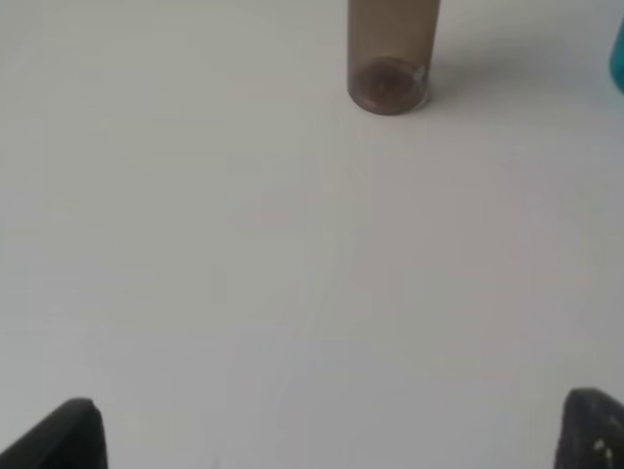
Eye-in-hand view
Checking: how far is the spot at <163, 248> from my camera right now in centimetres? 43.9
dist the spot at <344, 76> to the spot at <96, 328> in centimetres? 27.5
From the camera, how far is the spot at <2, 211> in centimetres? 45.6
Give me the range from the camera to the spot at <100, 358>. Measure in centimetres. 39.0
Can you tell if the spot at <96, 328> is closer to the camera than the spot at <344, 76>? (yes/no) yes
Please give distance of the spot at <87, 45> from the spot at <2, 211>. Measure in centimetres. 17.5
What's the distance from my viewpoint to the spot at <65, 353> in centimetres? 39.2
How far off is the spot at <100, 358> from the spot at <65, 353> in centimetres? 2.0
